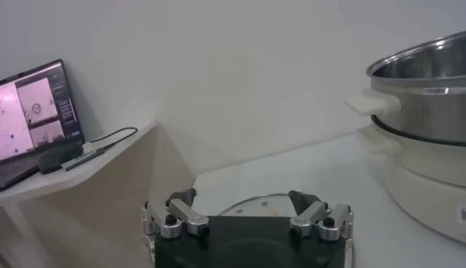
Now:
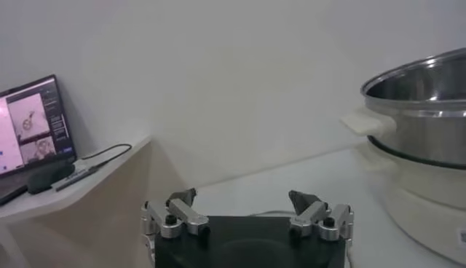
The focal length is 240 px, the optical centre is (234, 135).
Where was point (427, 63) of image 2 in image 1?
[436, 45]
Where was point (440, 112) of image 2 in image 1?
[446, 89]
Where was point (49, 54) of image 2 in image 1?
[56, 39]
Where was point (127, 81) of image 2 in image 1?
[133, 65]
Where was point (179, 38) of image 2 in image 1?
[184, 22]
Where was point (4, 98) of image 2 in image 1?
[13, 83]
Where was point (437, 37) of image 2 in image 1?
[448, 19]
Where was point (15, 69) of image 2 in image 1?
[23, 53]
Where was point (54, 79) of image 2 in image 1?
[61, 64]
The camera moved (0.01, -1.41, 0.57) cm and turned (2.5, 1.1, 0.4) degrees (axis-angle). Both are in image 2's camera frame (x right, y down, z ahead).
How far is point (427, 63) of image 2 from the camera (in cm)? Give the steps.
Match in image 1: (436, 45)
Lens distortion: small
Corrected for the turn = (436, 45) rotated by (-2.5, -1.1, -0.4) degrees = (425, 57)
Shift in y = 57 - 63 = -6 px, too small to triangulate
Depth ≈ 41.3 cm
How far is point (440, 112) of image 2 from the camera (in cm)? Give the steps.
Match in image 1: (446, 89)
Lens distortion: small
Corrected for the turn = (446, 89) rotated by (-2.5, -1.1, -0.4) degrees = (436, 99)
Shift in y = 99 - 112 = -13 px
Pixels from centre = 99 - 135 = -36 px
Depth = (focal length × move down - pixels from centre × move ahead) / shift = (240 × (-1.41) - (-36) × 0.57) / (-13) = (-338.4 - (-20.52)) / (-13) = -317.88 / (-13) = 24.5 cm
